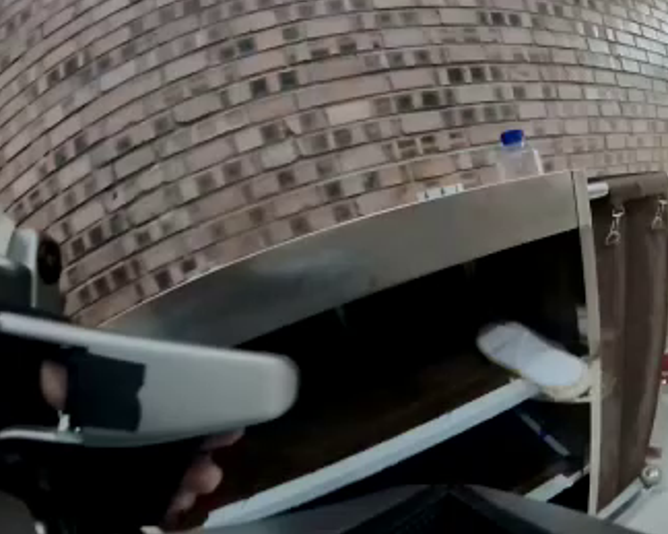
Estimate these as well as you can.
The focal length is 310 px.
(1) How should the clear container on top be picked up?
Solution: Gently, around its sides, without squeezing hard
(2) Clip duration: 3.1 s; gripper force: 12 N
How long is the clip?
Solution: 3.1 s
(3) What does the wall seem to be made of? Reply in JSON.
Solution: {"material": "brick"}
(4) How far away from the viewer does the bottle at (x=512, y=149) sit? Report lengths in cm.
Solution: 37.2
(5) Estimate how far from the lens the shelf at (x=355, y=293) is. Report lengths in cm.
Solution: 33.1
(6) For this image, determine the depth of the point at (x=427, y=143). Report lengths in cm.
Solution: 80.7
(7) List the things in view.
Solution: A patterned brick wall, a metal-fronted shelf unit, a clear bottle with a blue cap, a white slipper-like item, a brown curtain on hooks, and part of a gripper with some fingers.
